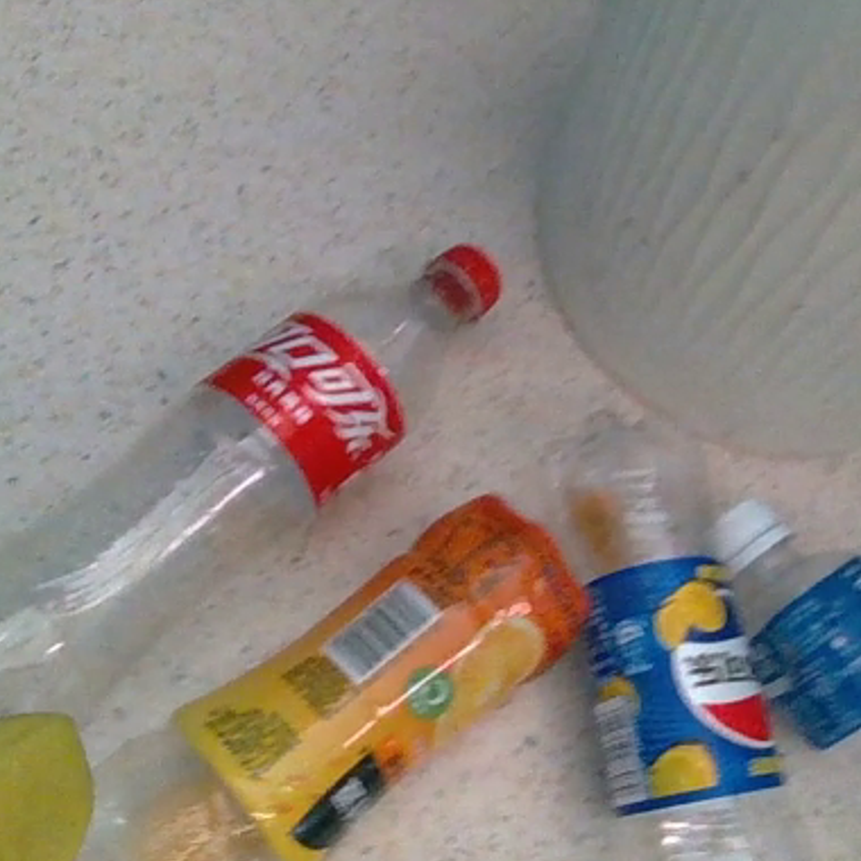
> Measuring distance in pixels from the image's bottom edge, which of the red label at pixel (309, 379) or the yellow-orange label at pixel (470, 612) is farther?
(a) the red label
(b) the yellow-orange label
a
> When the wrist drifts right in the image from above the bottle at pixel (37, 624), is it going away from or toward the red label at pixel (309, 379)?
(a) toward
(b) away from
a
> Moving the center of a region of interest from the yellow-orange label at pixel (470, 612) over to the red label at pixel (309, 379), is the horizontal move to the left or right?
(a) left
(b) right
a
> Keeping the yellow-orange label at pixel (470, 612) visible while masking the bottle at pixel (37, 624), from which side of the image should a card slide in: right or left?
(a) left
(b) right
a
